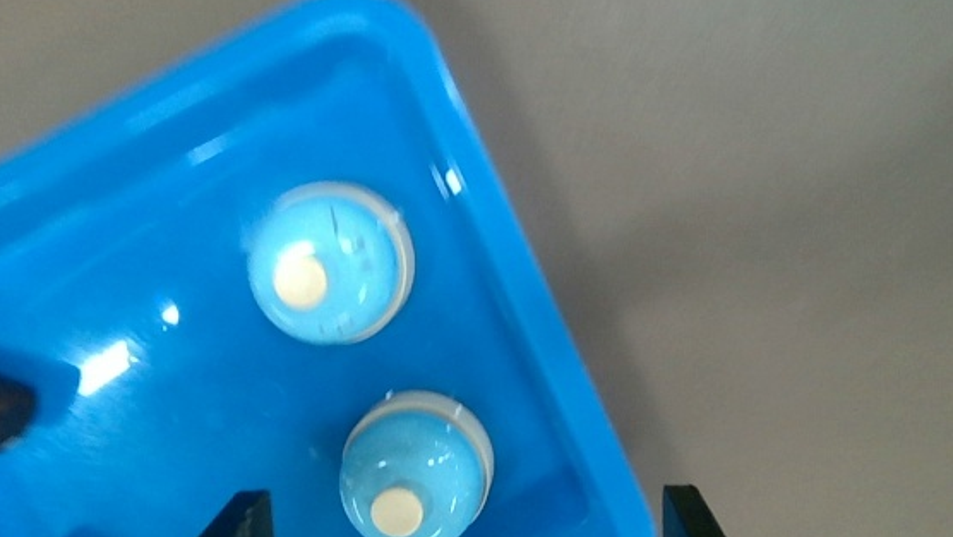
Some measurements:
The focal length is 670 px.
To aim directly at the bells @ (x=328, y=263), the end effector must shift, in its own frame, up.
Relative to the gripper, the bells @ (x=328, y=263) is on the left.
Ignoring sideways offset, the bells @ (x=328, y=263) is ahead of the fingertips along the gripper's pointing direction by 9 cm.
